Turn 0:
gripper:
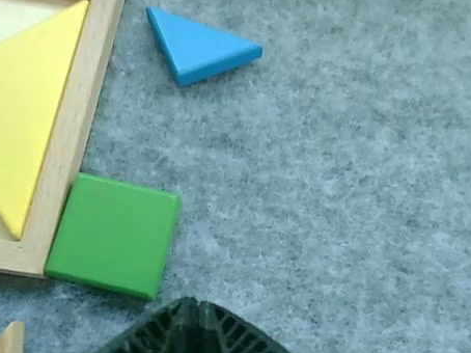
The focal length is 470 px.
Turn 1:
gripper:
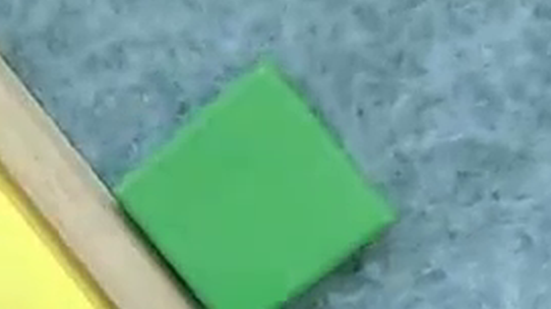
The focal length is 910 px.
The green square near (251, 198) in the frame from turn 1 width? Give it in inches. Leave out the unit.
1.4

